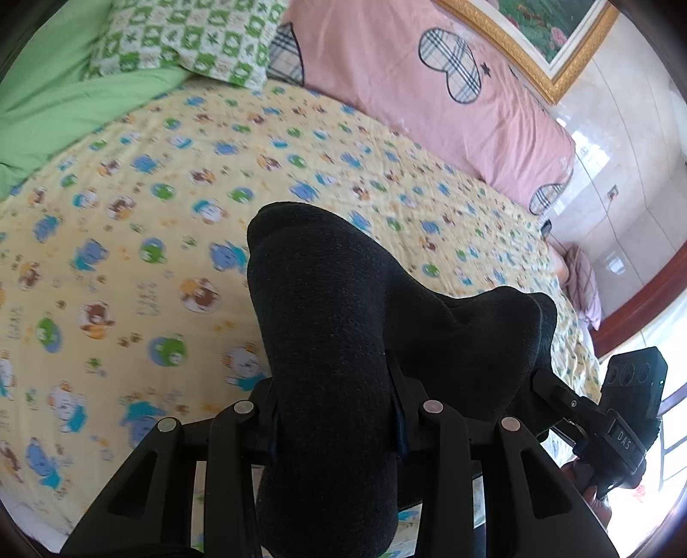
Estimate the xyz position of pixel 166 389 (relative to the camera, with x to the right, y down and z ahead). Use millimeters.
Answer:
(-115, 67, 140)

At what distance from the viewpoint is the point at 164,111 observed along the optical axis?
27.3 cm

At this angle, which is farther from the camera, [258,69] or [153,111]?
[258,69]

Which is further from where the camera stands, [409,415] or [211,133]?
[211,133]

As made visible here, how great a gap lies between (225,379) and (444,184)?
0.540 meters

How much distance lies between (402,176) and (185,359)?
1.462 ft

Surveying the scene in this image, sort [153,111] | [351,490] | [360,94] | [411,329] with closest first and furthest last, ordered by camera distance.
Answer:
1. [351,490]
2. [411,329]
3. [153,111]
4. [360,94]

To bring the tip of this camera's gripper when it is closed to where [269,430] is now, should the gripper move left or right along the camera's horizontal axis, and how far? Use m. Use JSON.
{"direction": "left", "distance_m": 0.020}

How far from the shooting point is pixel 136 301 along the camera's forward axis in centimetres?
15.9

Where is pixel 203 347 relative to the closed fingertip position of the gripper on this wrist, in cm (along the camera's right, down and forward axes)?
(-9.6, 0.7, 4.0)

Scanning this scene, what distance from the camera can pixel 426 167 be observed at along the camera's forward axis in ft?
1.676

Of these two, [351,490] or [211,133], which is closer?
[351,490]

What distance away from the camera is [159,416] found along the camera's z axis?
127 mm

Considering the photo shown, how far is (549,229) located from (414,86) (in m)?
0.958

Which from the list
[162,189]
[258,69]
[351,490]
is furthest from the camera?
[258,69]

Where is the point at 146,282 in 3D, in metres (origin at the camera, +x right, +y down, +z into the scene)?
(-0.153, -0.005, 0.171)

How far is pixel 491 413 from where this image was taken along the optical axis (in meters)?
0.124

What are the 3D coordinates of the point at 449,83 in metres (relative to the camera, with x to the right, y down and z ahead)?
(0.260, -0.480, 0.437)

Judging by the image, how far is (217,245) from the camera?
222mm

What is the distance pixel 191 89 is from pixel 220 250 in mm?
379

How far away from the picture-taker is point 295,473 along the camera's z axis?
64 millimetres

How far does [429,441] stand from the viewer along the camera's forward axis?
0.066 m

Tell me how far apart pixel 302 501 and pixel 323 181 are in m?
0.352

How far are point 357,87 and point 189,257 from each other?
1.612 feet

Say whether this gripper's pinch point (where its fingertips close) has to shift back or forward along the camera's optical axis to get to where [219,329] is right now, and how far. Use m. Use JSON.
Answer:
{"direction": "forward", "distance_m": 0.053}

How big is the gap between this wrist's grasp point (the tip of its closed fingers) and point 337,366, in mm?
48

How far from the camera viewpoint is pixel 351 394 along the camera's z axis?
0.079 metres
